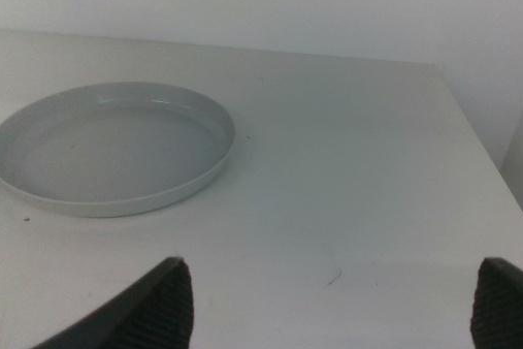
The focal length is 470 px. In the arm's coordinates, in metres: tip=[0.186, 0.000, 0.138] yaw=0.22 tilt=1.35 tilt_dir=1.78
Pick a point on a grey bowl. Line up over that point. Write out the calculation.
Grey bowl: pixel (111, 148)
Going straight down, the gripper lands: below the picture
Error right in the picture: about -0.168 m
Error up in the picture: about 0.258 m
Picture right, in the arm's axes = (cos(yaw), sin(yaw)) = (cos(0.22), sin(0.22)) = (0.976, 0.218)
Picture up, in the arm's axes = (-sin(yaw), cos(yaw)) = (-0.218, 0.976)
Move = error right * picture right + error up * picture up = -0.168 * (0.976, 0.218) + 0.258 * (-0.218, 0.976) = (-0.220, 0.215) m
Target = tip + move = (0.186, 0.000) + (-0.220, 0.215) = (-0.034, 0.215) m
Length of the move = sqrt((-0.220)^2 + 0.215^2) = 0.308 m
Lined up before moving (within 0.02 m)? 0.308 >= 0.02, so no
